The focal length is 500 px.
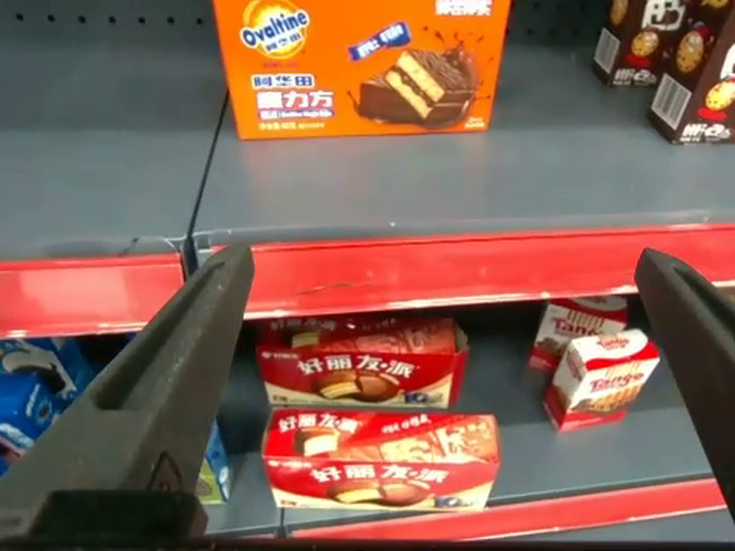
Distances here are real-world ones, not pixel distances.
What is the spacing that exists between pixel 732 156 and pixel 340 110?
0.857ft

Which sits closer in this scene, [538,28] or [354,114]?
[354,114]

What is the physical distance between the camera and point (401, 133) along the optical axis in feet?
1.066

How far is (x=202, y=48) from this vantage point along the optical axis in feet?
1.387

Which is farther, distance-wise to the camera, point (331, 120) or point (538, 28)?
point (538, 28)

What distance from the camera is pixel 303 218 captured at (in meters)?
0.262

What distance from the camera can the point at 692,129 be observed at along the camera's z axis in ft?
1.056

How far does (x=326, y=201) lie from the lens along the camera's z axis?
0.898ft

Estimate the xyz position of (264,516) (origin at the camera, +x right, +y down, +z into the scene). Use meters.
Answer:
(-0.105, 0.248, 0.528)

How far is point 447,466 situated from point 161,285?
31.4 cm

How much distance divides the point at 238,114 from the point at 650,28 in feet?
0.998

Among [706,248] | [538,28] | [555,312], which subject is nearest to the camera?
[706,248]

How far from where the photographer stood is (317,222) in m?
0.260

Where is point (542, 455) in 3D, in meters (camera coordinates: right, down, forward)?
(0.193, 0.199, 0.542)

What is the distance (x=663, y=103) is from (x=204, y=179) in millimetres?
307

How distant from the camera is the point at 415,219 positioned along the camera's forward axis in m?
0.262

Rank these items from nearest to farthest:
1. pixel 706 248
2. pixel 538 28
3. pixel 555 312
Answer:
1. pixel 706 248
2. pixel 538 28
3. pixel 555 312

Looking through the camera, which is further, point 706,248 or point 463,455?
point 463,455

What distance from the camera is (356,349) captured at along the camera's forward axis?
53.5 centimetres

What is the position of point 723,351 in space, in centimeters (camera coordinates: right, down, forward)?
(6.2, 1.3, 8.3)

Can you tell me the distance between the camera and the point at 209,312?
3.97 inches

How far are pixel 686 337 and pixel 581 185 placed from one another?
214 millimetres

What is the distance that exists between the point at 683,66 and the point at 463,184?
0.175m
